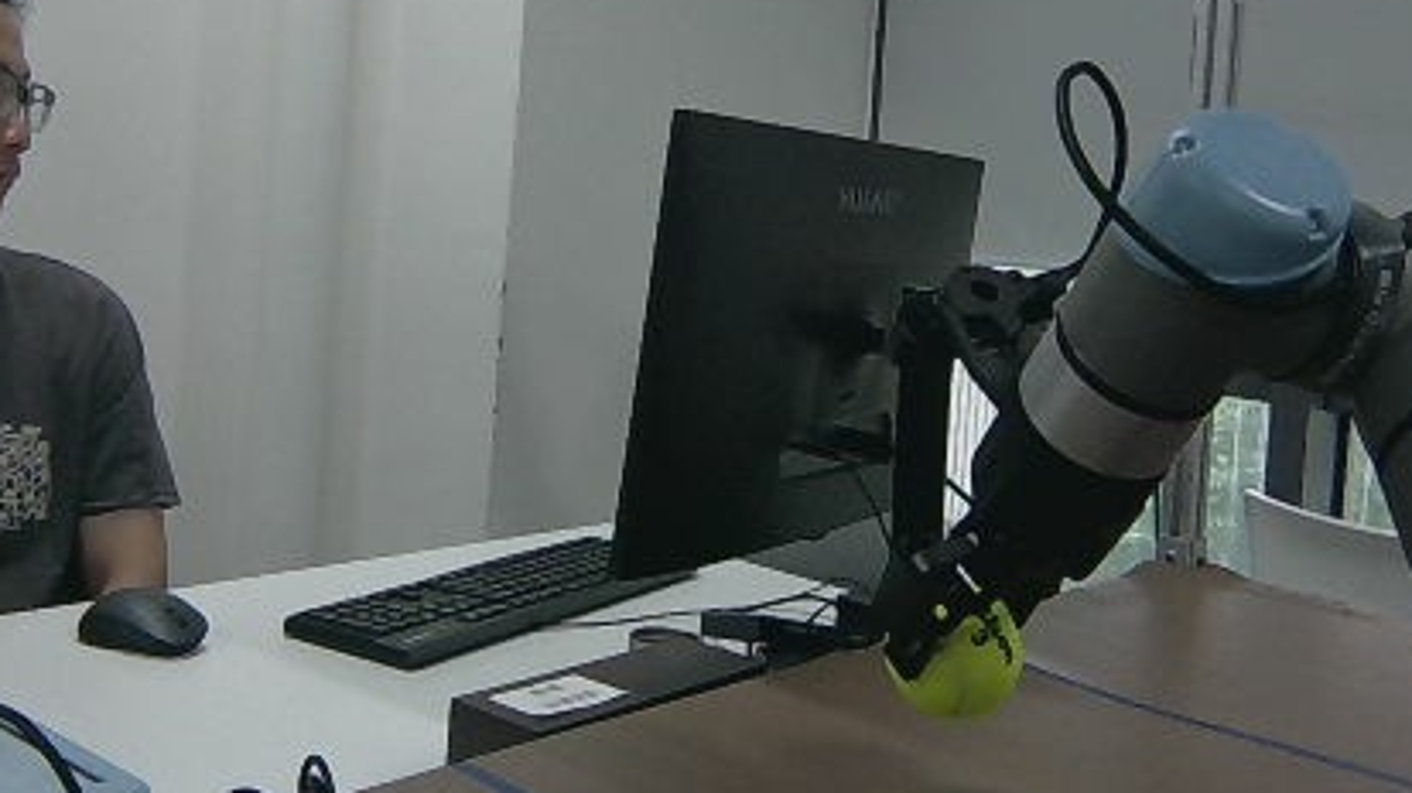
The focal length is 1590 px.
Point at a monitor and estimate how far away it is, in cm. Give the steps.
Pixel: (784, 418)
Opposite edges: (774, 548), (832, 135)
Apparent size = √((832 - 774)² + (548 - 135)²) = 417 px
Physical size ≈ 31.6 cm
Distance from the camera = focal length · physical size / apparent size = 1590 · 31.6 / 417 = 120.5 cm
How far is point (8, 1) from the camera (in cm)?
138.9
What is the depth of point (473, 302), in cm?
244.8
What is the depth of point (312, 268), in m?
2.57
